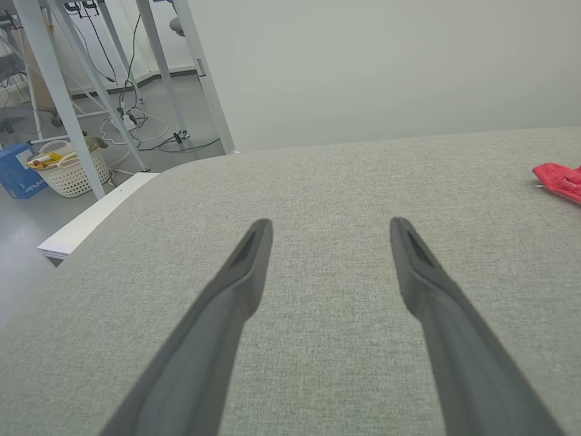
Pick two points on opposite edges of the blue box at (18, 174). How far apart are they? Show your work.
Real size ~ 22.0 cm
Edges: (5, 148), (30, 197)
Apparent size = sqrt((30 - 5)**2 + (197 - 148)**2) = 55 px
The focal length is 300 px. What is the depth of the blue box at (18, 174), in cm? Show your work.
Depth = focal length * real size / apparent size = 300 * 22.0 / 55 = 120.0 cm
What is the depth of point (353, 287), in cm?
21.4
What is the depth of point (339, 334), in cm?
18.9
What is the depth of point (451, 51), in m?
0.54
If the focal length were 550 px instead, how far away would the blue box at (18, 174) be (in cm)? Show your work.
Depth = focal length * real size / apparent size = 550 * 22.0 / 55 = 220.0 cm
